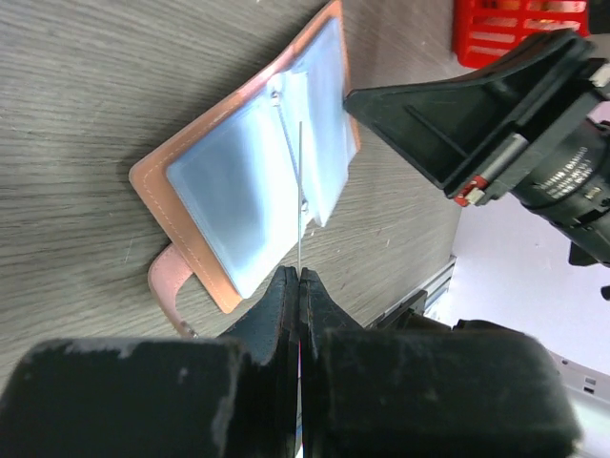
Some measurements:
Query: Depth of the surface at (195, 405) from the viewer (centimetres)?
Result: The depth is 3.0 centimetres.
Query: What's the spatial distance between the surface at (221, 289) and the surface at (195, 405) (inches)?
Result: About 6.6 inches.
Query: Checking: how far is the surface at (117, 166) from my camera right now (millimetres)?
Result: About 136 millimetres from the camera.
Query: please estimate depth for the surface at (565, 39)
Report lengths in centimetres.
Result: About 18.1 centimetres.
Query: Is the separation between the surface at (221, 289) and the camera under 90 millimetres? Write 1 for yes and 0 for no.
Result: 0
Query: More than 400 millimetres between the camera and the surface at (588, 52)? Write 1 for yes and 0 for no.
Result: 0
